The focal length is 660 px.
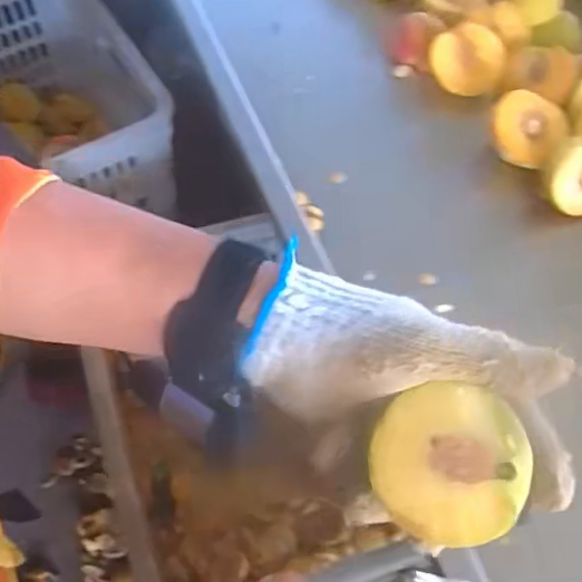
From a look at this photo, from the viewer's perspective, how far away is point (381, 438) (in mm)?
261

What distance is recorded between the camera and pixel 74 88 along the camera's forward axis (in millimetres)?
1005

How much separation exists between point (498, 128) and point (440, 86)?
0.089 m

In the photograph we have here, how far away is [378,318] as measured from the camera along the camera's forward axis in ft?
0.869

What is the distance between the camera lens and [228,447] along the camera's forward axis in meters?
0.591

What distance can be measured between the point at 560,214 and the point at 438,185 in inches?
3.91

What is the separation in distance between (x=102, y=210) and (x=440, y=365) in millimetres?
167

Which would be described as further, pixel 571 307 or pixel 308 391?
pixel 571 307

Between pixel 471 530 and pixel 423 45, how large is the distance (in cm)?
46.3

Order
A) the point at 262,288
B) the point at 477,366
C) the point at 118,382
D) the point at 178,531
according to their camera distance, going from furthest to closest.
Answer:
the point at 118,382 → the point at 178,531 → the point at 262,288 → the point at 477,366

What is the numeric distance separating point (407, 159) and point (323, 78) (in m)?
0.110

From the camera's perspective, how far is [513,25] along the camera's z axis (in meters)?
0.598

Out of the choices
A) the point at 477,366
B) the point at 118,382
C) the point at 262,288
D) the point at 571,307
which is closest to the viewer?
the point at 477,366

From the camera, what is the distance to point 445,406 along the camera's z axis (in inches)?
10.30

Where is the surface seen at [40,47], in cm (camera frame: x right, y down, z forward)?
(-37.1, -36.1, 95.5)

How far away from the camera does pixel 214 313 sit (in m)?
0.285

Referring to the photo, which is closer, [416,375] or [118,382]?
[416,375]

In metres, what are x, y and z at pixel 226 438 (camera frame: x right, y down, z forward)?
(-0.058, 0.133, 0.590)

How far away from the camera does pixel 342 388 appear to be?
0.888ft

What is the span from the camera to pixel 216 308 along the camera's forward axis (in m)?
0.285

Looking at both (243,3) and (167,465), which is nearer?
(167,465)

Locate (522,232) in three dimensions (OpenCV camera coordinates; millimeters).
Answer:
(186, -47, 534)

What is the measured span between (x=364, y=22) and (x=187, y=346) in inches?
17.64
